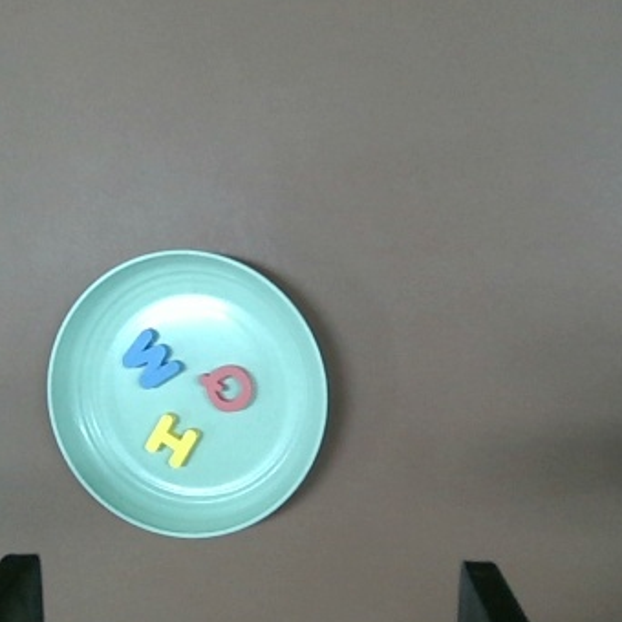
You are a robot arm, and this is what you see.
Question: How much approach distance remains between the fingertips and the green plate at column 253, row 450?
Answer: 33.4 cm

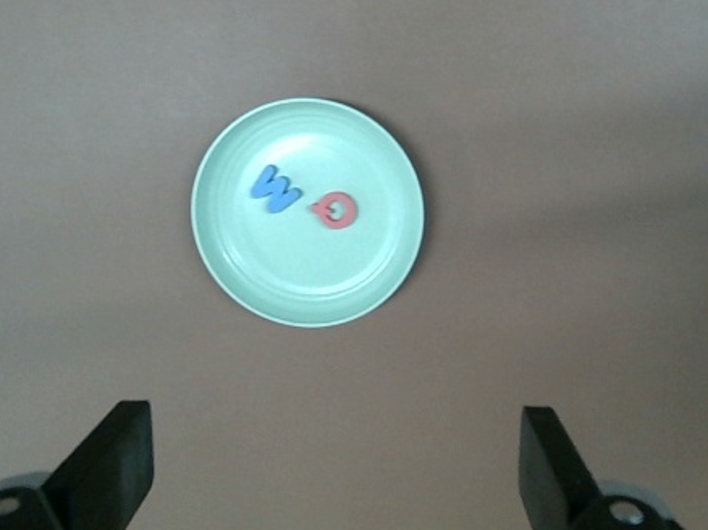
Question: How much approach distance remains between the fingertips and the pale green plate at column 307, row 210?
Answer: 39.5 cm

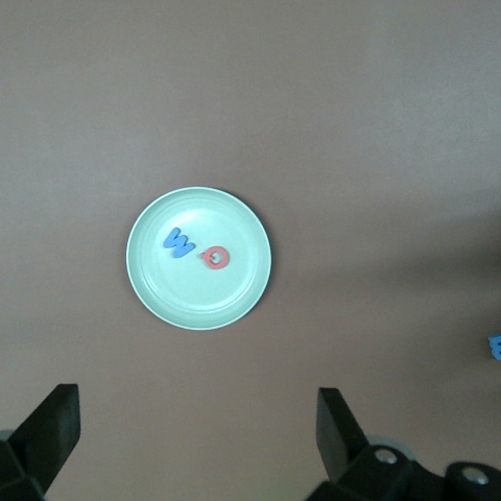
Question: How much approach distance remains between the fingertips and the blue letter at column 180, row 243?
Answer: 41.3 cm

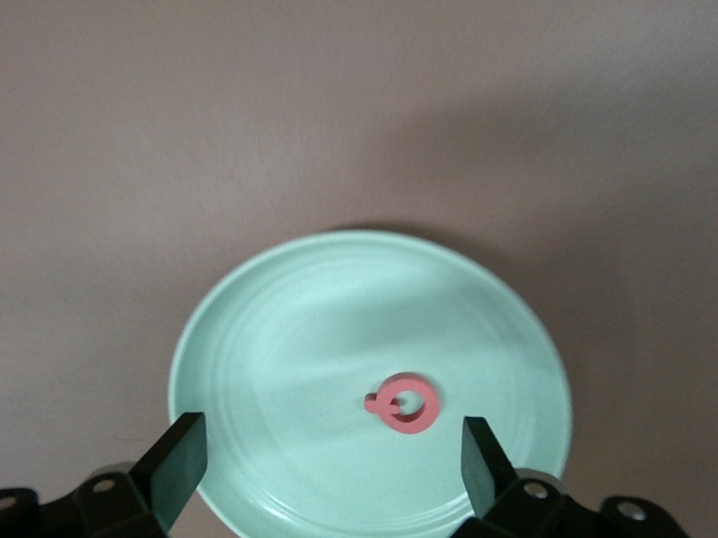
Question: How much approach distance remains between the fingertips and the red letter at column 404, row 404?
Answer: 6.6 cm

